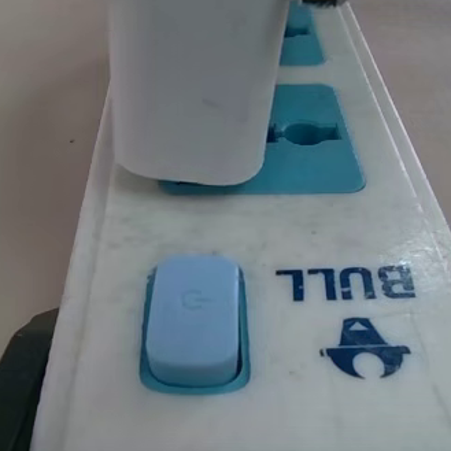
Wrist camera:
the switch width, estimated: 11 mm
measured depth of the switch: 67 mm
